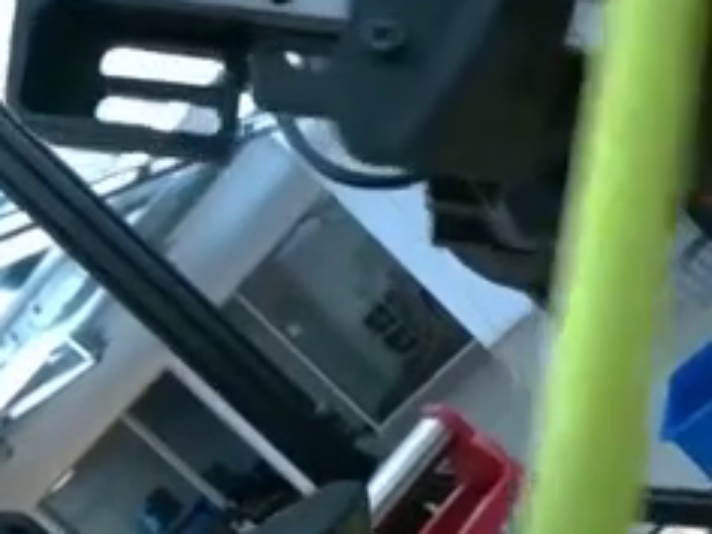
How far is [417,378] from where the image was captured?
4962 millimetres

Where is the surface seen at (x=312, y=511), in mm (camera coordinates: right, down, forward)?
(-4, 24, 97)

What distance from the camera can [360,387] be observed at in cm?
498.1

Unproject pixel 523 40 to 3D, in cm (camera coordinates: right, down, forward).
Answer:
(2.5, -3.4, 14.7)

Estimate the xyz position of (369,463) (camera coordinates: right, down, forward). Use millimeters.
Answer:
(11, 140, 694)

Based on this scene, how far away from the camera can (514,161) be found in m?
0.164

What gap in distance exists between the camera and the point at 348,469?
695 mm

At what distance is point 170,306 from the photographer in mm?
702

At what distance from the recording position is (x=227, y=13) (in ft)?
0.582

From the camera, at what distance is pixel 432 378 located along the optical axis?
4962 millimetres

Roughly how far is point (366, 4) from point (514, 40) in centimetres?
2.6

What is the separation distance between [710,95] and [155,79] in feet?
0.327

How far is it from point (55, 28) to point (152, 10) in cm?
1.7

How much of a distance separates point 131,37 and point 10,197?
0.552 metres

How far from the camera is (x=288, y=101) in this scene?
181 mm

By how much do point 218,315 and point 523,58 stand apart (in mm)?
573

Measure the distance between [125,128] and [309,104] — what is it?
3.3 cm

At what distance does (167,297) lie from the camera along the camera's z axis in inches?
27.65
